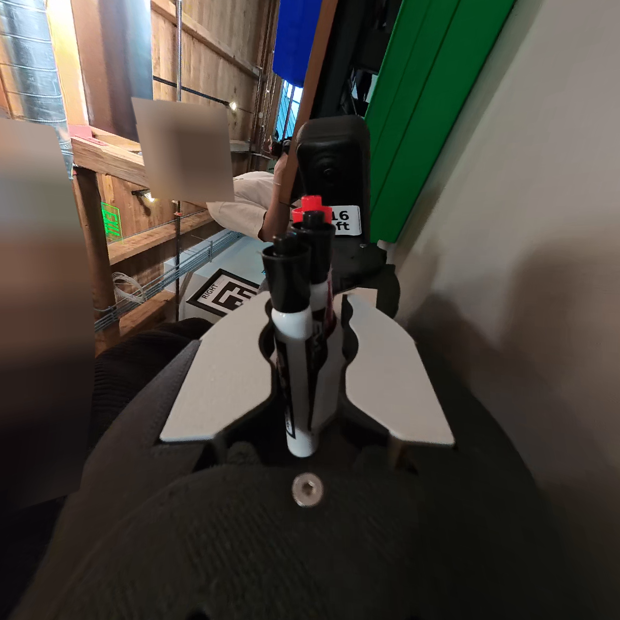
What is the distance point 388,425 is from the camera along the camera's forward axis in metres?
0.07

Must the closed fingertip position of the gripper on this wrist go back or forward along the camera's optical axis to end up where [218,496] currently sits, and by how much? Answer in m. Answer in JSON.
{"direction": "back", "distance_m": 0.097}

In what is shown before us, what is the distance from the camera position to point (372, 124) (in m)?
0.31

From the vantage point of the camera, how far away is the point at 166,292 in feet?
14.68

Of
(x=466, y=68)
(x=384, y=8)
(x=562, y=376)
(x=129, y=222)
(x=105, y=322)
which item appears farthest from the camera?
(x=129, y=222)

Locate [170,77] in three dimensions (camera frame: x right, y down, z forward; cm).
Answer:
(-178.7, -299.5, 334.3)

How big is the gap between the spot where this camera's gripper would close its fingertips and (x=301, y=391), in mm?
53

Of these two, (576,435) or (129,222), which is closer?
(576,435)

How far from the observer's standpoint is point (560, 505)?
7.7cm

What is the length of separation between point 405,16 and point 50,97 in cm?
229.9

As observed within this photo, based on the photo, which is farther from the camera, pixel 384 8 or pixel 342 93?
pixel 384 8

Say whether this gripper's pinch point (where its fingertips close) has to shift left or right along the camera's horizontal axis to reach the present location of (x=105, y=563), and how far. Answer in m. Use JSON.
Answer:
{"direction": "left", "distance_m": 0.032}

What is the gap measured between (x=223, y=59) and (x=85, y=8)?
3.24m

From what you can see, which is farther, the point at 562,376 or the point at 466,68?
the point at 466,68

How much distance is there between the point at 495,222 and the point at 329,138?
11.2 cm

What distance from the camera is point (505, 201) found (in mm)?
156

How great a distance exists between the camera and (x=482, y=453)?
0.201ft

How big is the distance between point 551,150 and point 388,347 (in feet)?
0.46

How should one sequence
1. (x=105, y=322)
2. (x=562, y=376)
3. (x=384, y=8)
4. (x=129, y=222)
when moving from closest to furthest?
(x=562, y=376) < (x=384, y=8) < (x=105, y=322) < (x=129, y=222)

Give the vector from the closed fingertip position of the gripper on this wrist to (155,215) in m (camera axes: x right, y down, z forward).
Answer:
(-2.384, -1.453, 3.860)

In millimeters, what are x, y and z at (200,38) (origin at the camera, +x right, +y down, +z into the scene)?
(-1451, -3585, 3432)

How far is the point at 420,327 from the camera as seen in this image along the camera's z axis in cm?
21.1

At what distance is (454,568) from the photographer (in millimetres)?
41

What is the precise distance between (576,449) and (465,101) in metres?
0.37

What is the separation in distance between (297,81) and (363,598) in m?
0.88

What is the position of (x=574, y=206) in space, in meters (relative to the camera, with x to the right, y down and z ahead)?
(0.110, -0.043, 0.108)

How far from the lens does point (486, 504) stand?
52mm
